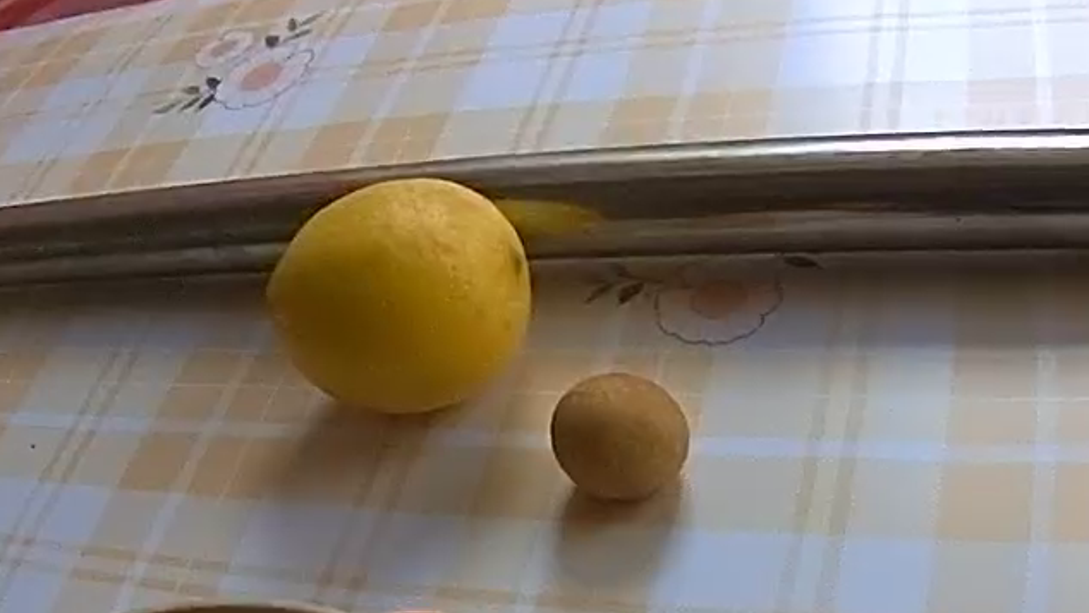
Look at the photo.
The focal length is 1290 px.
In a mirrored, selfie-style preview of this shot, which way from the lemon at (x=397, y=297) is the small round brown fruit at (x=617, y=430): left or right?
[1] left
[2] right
1
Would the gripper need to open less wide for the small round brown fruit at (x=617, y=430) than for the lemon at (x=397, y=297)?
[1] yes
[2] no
1
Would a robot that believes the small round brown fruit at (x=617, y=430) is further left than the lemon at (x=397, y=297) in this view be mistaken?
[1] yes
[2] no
1
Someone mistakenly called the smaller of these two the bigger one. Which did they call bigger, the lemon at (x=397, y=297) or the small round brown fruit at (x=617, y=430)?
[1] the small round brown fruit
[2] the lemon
1
